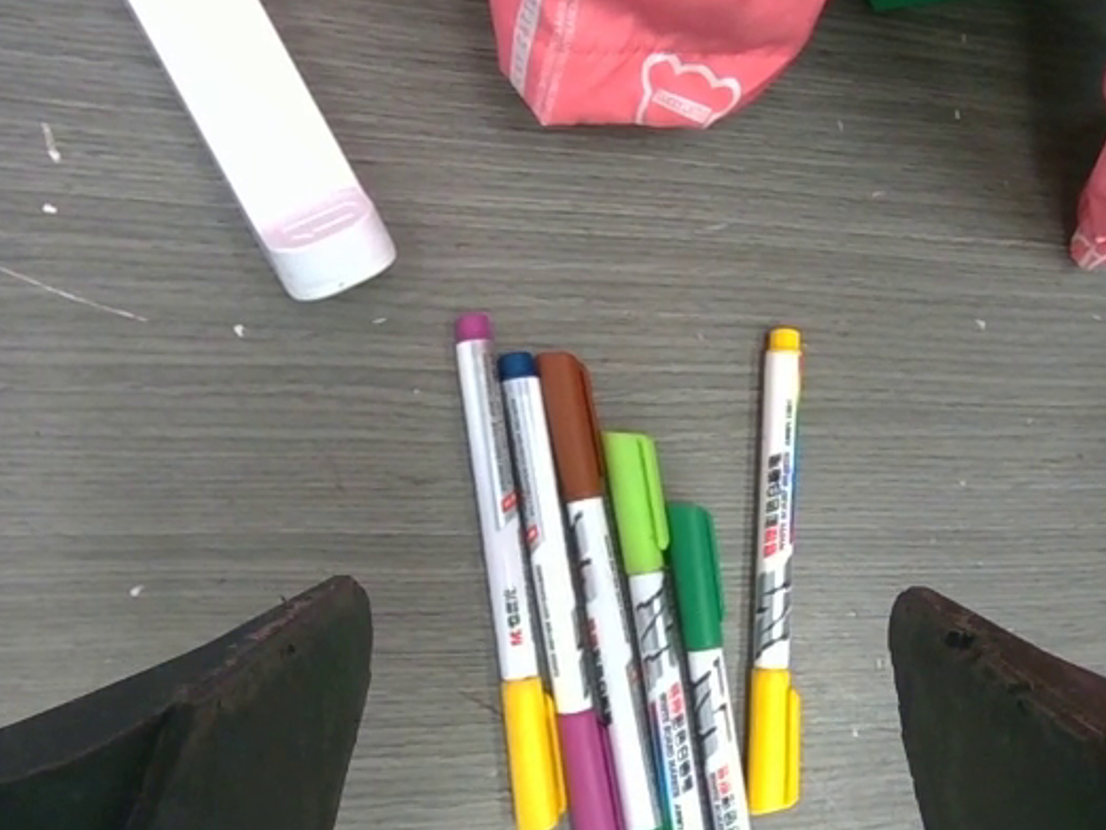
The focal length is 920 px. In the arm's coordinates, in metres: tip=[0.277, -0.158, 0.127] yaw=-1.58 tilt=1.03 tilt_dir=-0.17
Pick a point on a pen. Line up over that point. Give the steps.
Pen: at (553, 580)
Spot straight below the gripper: (538, 613)
Error right in the image ≈ 0.003 m
Error up in the image ≈ 0.009 m
Image right, in the arm's axes = (cos(yaw), sin(yaw)) = (cos(-1.58), sin(-1.58)) = (-0.009, -1.000)
Image up, in the arm's axes = (-sin(yaw), cos(yaw)) = (1.000, -0.009)
Move = error right · image right + error up · image up = 0.003 · (-0.009, -1.000) + 0.009 · (1.000, -0.009) = (0.009, -0.003) m
Goal = tip + move = (0.277, -0.158) + (0.009, -0.003) = (0.286, -0.161) m
Distance to move = √(0.009² + (-0.003)²) = 0.009 m
Lined up before the move (within 0.02 m)? 0.009 < 0.02, so yes
